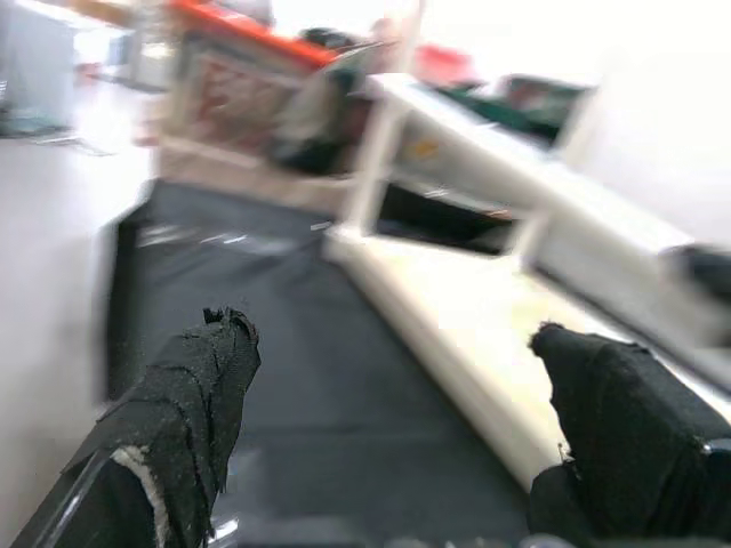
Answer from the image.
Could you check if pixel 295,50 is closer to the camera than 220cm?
yes

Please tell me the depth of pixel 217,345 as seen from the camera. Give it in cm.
roughly 8cm

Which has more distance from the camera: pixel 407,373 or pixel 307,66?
pixel 307,66

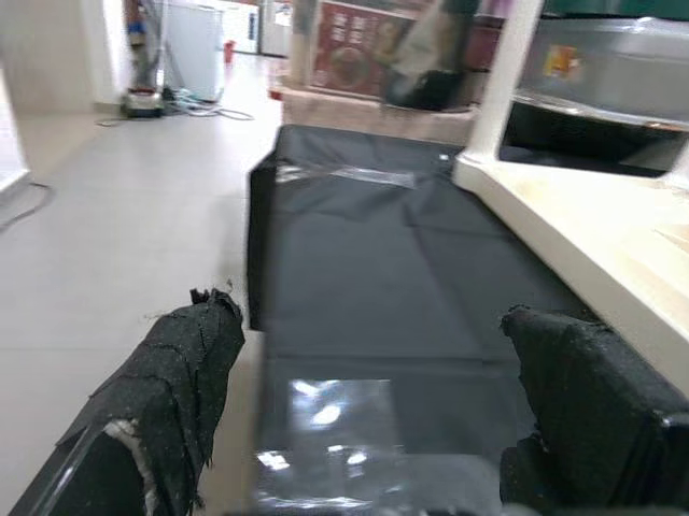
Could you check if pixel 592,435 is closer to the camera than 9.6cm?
yes

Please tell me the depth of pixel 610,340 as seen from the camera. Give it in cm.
roughly 8cm

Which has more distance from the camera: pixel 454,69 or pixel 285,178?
pixel 454,69

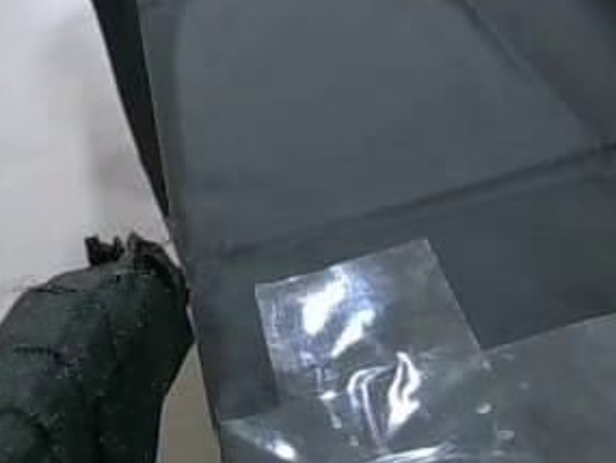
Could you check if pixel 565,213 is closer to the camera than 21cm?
no

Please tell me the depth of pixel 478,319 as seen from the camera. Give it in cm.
roughly 25cm

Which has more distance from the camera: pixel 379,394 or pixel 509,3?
pixel 509,3

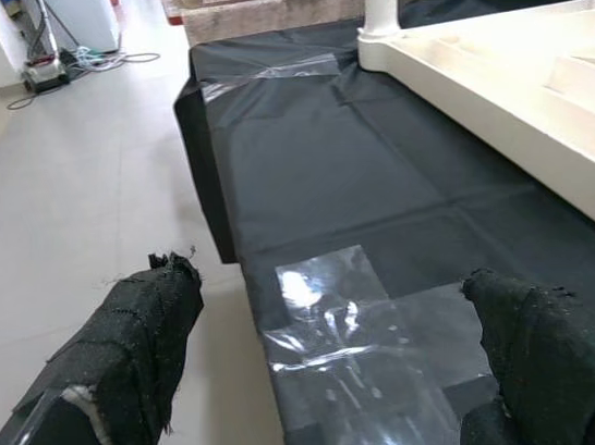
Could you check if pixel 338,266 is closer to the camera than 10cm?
no

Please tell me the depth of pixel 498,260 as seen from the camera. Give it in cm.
roughly 26cm

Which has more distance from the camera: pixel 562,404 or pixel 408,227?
pixel 408,227

